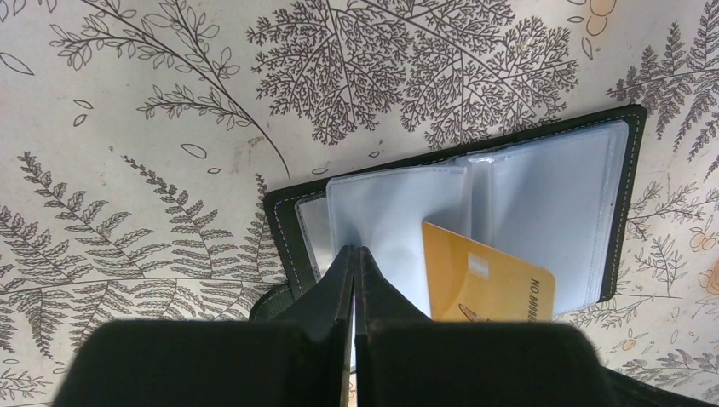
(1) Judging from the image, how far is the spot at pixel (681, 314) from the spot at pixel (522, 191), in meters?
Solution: 0.169
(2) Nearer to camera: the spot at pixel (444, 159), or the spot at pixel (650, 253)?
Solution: spot at pixel (444, 159)
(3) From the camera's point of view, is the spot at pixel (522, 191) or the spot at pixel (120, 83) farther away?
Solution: spot at pixel (522, 191)
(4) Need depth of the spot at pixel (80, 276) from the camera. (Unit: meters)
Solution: 0.136
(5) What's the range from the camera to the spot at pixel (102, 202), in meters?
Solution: 0.126
